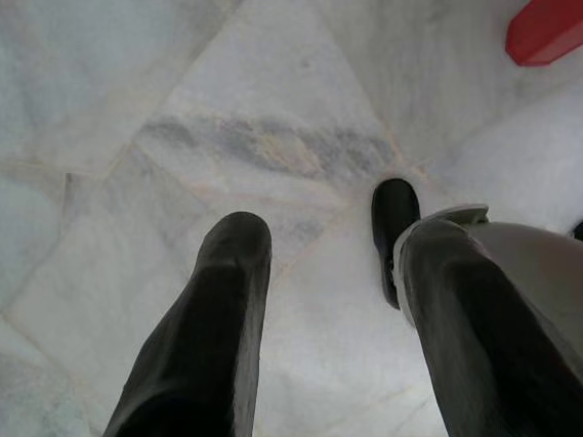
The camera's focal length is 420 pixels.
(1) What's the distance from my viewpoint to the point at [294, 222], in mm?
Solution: 656
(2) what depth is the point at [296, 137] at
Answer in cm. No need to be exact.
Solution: 64
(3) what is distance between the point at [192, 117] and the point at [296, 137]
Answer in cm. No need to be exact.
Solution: 17
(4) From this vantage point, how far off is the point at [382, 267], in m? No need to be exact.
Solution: 0.64
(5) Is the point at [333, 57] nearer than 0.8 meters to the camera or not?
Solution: Yes.
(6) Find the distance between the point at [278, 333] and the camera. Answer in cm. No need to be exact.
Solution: 68
